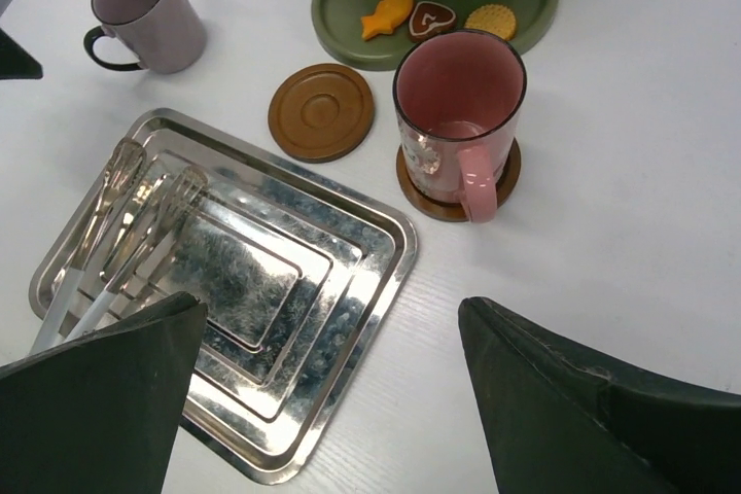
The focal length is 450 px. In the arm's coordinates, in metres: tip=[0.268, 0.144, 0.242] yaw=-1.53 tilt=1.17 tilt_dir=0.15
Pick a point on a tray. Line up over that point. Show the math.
Tray: at (291, 251)
Going straight down, the gripper lands at: (402, 344)
Offset right in the image ≈ -0.101 m
Offset up in the image ≈ 0.085 m
Image right, in the arm's axes = (cos(yaw), sin(yaw)) = (cos(-1.53), sin(-1.53)) = (0.041, -0.999)
Image up, in the arm's axes = (-sin(yaw), cos(yaw)) = (0.999, 0.041)
Move = offset right × image right + offset up × image up = -0.101 × (0.041, -0.999) + 0.085 × (0.999, 0.041) = (0.081, 0.104) m
Goal = tip + move = (0.268, 0.144) + (0.081, 0.104) = (0.349, 0.248) m
Length of the move = √(0.081² + 0.104²) = 0.132 m
Lined up before moving (within 0.02 m)? 0.132 ≥ 0.02, so no
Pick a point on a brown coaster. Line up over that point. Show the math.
Brown coaster: at (446, 211)
Going straight down, the gripper lands at: (402, 344)
Offset right in the image ≈ 0.042 m
Offset up in the image ≈ 0.112 m
Image right, in the arm's axes = (cos(yaw), sin(yaw)) = (cos(-1.53), sin(-1.53)) = (0.041, -0.999)
Image up, in the arm's axes = (-sin(yaw), cos(yaw)) = (0.999, 0.041)
Move = offset right × image right + offset up × image up = 0.042 × (0.041, -0.999) + 0.112 × (0.999, 0.041) = (0.114, -0.037) m
Goal = tip + move = (0.268, 0.144) + (0.114, -0.037) = (0.382, 0.107) m
Length of the move = √(0.114² + (-0.037)²) = 0.120 m
Lined up before moving (within 0.02 m)? 0.120 ≥ 0.02, so no
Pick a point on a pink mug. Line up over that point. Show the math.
Pink mug: at (461, 72)
Going straight down, the gripper lands at: (402, 344)
Offset right in the image ≈ 0.059 m
Offset up in the image ≈ 0.190 m
Image right, in the arm's axes = (cos(yaw), sin(yaw)) = (cos(-1.53), sin(-1.53)) = (0.041, -0.999)
Image up, in the arm's axes = (-sin(yaw), cos(yaw)) = (0.999, 0.041)
Move = offset right × image right + offset up × image up = 0.059 × (0.041, -0.999) + 0.190 × (0.999, 0.041) = (0.192, -0.051) m
Goal = tip + move = (0.268, 0.144) + (0.192, -0.051) = (0.460, 0.093) m
Length of the move = √(0.192² + (-0.051)²) = 0.199 m
Lined up before moving (within 0.02 m)? 0.199 ≥ 0.02, so no
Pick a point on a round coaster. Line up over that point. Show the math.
Round coaster: at (321, 107)
Going straight down, the gripper lands at: (402, 344)
Offset right in the image ≈ -0.074 m
Offset up in the image ≈ 0.234 m
Image right, in the arm's axes = (cos(yaw), sin(yaw)) = (cos(-1.53), sin(-1.53)) = (0.041, -0.999)
Image up, in the arm's axes = (-sin(yaw), cos(yaw)) = (0.999, 0.041)
Move = offset right × image right + offset up × image up = -0.074 × (0.041, -0.999) + 0.234 × (0.999, 0.041) = (0.231, 0.084) m
Goal = tip + move = (0.268, 0.144) + (0.231, 0.084) = (0.499, 0.228) m
Length of the move = √(0.231² + 0.084²) = 0.246 m
Lined up before moving (within 0.02 m)? 0.246 ≥ 0.02, so no
